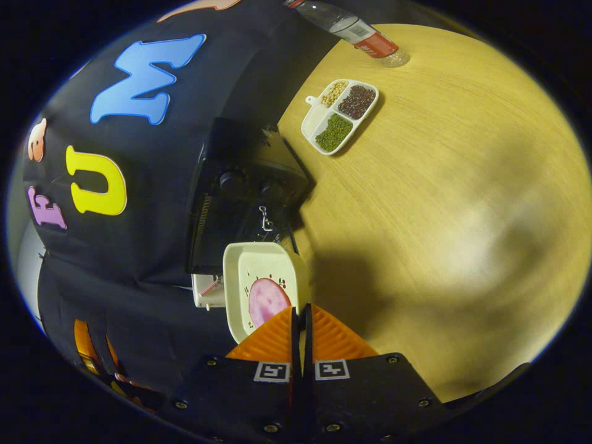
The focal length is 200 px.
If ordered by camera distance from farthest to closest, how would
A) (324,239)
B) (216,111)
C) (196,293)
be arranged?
(196,293) > (216,111) > (324,239)

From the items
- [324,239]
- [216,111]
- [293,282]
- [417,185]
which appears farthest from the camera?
[216,111]

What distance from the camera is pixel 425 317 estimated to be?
151mm

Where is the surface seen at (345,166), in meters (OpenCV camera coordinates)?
(0.074, -0.097, 0.282)

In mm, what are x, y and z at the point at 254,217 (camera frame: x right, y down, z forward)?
(-78, -10, 364)

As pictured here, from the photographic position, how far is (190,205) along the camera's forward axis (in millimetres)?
283

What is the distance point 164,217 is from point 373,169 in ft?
2.336

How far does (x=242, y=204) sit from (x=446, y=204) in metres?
0.297

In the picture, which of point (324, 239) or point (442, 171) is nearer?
point (442, 171)

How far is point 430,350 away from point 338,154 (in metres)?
0.337

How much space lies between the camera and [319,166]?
13.26 inches

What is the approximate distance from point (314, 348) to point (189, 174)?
627 mm

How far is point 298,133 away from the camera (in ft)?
1.350

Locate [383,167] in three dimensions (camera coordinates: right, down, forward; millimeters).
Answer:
(110, -79, 222)

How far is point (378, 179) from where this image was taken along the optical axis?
22.8 centimetres

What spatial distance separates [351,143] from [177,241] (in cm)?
74.4

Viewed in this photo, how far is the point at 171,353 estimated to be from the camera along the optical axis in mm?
737

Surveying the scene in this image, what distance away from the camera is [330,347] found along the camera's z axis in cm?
8.1

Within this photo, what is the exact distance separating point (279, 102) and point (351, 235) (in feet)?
1.502

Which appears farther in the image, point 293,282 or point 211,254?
point 211,254

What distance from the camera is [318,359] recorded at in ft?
0.232

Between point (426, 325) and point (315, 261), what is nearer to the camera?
point (426, 325)

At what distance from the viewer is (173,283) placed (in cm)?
75.9
